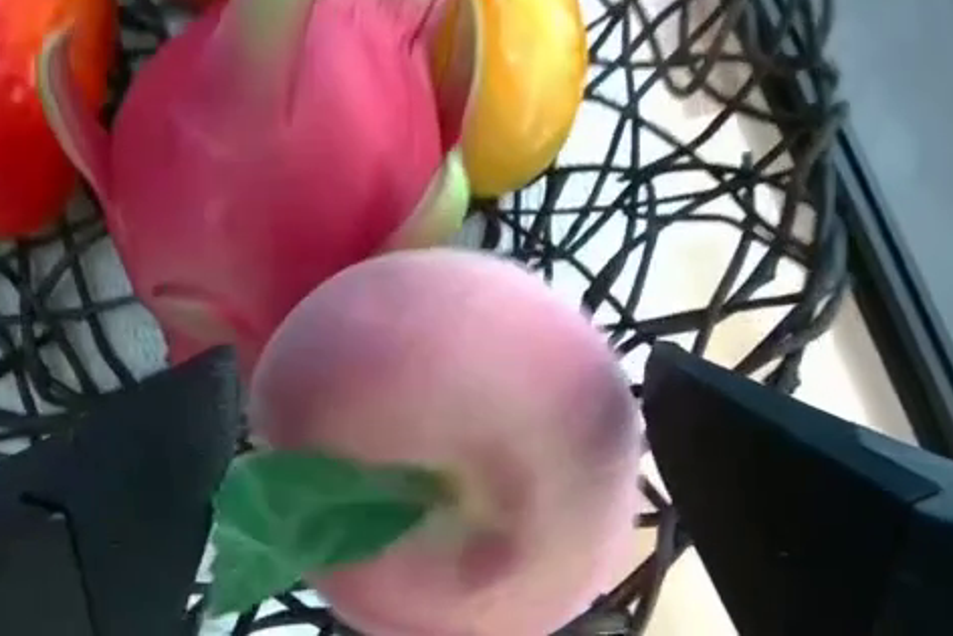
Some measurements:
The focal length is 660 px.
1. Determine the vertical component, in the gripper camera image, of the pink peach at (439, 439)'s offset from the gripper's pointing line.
Down by 0.1 in
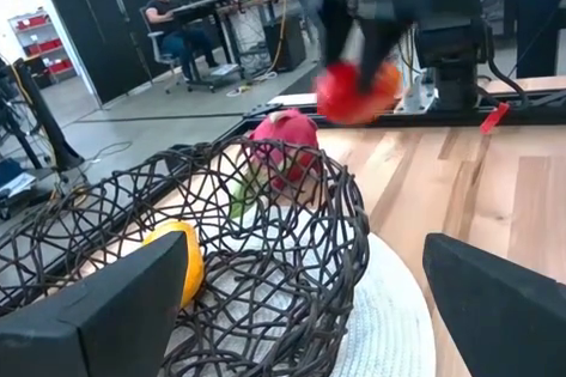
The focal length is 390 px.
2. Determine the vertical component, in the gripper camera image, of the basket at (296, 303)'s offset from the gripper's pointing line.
Down by 6.3 in
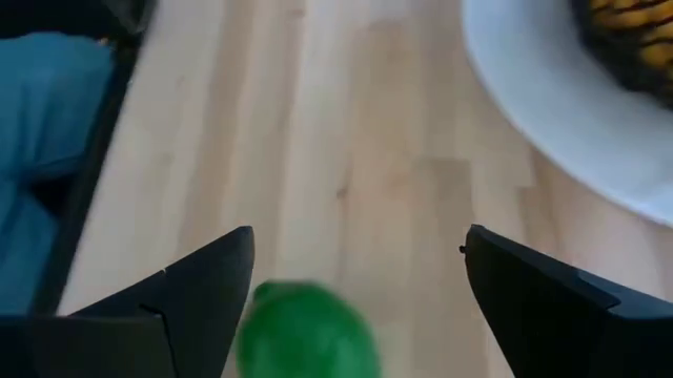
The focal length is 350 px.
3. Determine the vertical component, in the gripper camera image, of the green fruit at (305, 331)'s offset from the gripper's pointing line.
Down by 2.4 in
